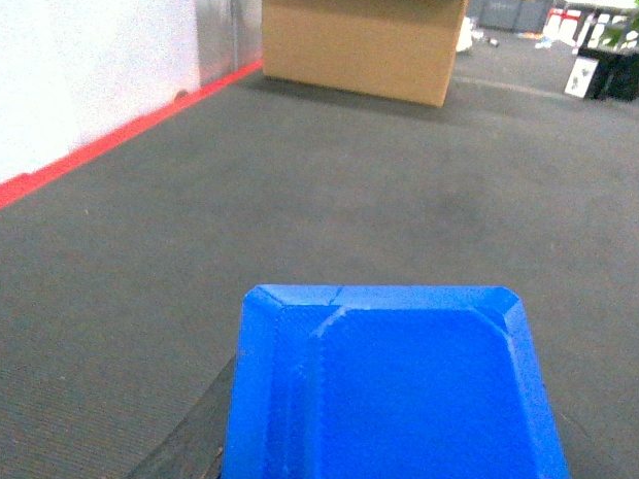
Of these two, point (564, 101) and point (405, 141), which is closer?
point (405, 141)

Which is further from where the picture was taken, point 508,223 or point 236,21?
point 236,21

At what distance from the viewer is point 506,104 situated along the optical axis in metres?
1.079

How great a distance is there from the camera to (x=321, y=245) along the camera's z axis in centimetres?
48.3

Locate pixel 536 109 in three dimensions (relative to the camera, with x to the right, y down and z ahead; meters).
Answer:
(0.561, -0.336, 1.068)

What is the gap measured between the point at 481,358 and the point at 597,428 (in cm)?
33.6

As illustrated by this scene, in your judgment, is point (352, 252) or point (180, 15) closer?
point (352, 252)

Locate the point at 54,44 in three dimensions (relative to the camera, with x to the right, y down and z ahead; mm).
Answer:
(-363, -267, 586)

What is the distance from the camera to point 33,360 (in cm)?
32.5

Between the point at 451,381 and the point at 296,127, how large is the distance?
783 mm

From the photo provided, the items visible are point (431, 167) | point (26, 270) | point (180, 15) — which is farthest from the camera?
point (180, 15)

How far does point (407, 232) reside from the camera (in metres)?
0.523

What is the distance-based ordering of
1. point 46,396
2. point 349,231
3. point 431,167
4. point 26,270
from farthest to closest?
point 431,167, point 349,231, point 26,270, point 46,396

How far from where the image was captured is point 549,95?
121.3 centimetres

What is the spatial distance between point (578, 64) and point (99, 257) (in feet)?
4.409

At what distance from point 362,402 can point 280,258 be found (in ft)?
1.314

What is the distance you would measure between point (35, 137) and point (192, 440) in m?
0.669

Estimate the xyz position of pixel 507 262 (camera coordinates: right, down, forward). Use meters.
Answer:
(0.222, 0.027, 0.485)

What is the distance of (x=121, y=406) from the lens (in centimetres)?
29.8

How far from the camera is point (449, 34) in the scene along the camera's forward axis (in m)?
0.905

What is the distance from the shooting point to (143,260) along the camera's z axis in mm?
437

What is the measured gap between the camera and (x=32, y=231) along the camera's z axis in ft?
1.526

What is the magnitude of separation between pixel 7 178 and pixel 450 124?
79.5 cm
